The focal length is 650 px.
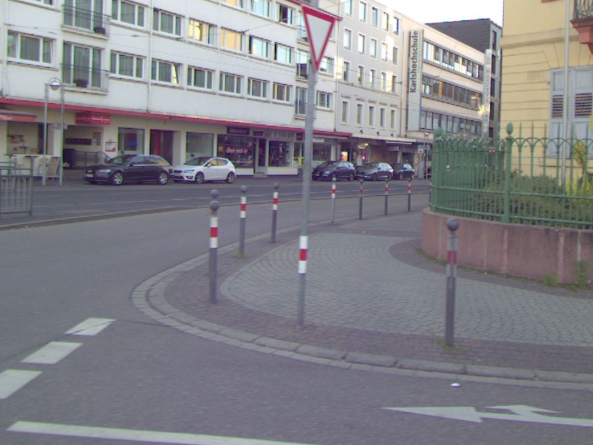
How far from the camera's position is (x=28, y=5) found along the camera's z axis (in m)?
30.1

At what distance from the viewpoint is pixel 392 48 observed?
63.7m

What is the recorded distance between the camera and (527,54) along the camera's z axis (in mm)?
15424

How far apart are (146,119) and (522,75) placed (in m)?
25.9

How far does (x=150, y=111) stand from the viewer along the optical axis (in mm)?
35094

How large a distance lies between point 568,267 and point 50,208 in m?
10.7

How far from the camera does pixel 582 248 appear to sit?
7.61 m

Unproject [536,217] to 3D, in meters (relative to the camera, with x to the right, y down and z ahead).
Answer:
(2.94, -0.07, 7.95)

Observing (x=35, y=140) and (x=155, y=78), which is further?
(x=155, y=78)

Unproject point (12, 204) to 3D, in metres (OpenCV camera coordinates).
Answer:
(-6.59, -0.41, 15.02)

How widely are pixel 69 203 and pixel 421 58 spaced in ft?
195

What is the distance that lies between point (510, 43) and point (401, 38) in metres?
51.6

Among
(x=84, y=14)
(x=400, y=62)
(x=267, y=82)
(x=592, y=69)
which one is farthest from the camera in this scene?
(x=400, y=62)

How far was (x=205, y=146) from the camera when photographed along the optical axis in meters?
42.3

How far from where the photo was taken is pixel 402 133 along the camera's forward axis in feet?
205

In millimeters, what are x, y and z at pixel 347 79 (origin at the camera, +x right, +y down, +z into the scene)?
(4452, -12075, 56200)

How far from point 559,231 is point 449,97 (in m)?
72.8

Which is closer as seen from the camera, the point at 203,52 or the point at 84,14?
the point at 84,14

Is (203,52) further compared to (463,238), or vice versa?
(203,52)

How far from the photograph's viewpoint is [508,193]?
8801mm

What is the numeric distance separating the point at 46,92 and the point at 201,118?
1100 cm

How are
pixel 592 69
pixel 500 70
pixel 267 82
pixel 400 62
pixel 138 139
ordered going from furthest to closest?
pixel 400 62, pixel 267 82, pixel 138 139, pixel 500 70, pixel 592 69

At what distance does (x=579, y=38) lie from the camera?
14.4m
